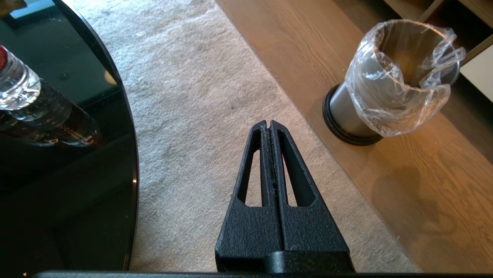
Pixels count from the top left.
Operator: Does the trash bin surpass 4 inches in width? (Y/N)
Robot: Y
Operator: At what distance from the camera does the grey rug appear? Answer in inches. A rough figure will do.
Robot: 34 inches
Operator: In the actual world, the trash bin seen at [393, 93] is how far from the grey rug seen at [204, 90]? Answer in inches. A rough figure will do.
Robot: 22 inches
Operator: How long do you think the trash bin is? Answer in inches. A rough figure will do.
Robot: 14 inches
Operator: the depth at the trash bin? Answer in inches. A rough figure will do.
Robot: 21 inches
